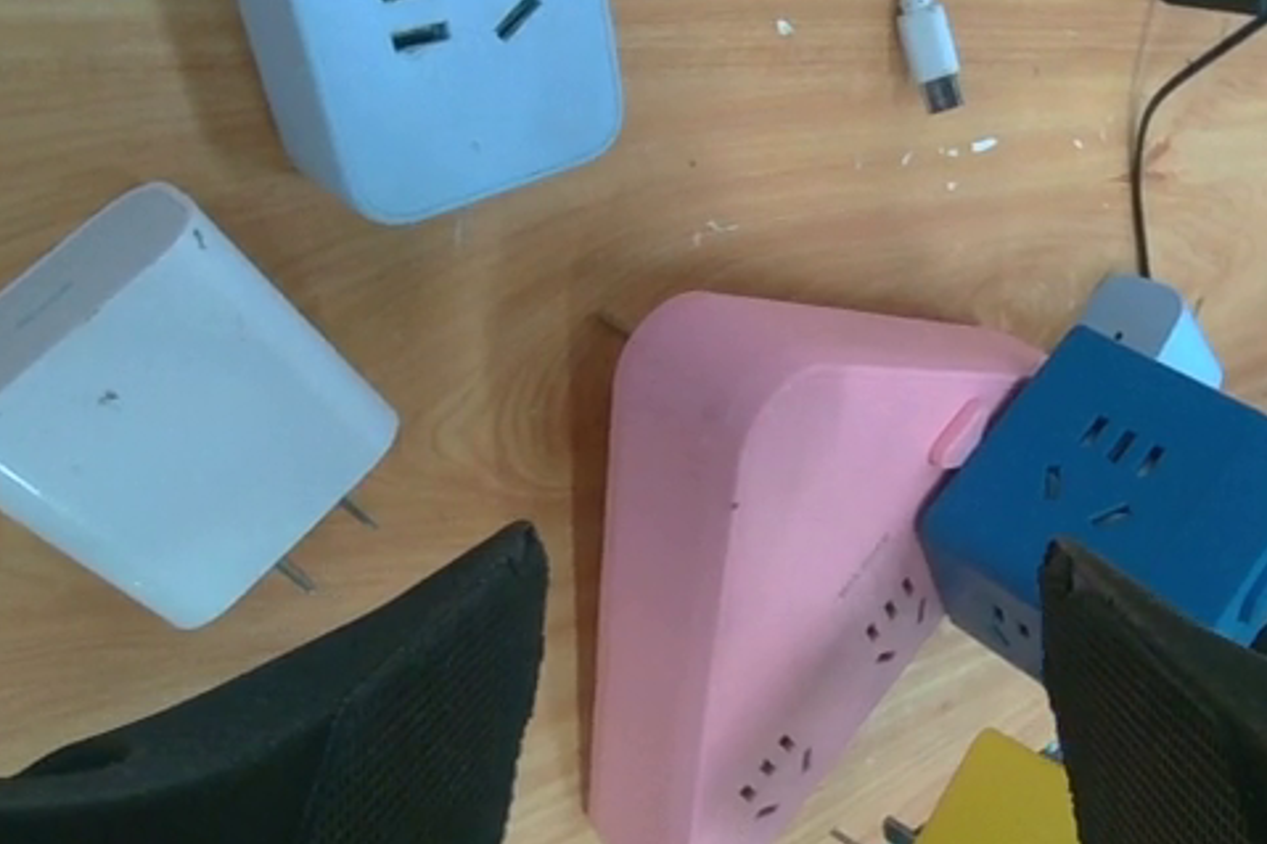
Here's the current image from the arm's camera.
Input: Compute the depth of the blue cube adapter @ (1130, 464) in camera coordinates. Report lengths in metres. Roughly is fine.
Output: Relative to the camera, the blue cube adapter @ (1130, 464) sits at a depth of 0.22 metres.
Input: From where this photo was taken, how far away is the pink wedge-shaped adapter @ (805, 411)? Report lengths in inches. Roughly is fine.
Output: The depth of the pink wedge-shaped adapter @ (805, 411) is 7 inches.
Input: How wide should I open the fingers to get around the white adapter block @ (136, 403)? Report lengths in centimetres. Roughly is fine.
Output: To fit around the white adapter block @ (136, 403), the fingers should spread 5 centimetres.
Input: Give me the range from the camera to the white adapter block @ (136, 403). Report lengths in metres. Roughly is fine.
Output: In this image, the depth of the white adapter block @ (136, 403) is roughly 0.14 metres.
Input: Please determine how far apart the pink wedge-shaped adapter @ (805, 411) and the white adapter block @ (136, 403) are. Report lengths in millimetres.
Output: The segment joining the pink wedge-shaped adapter @ (805, 411) and the white adapter block @ (136, 403) has a length of 95 millimetres.
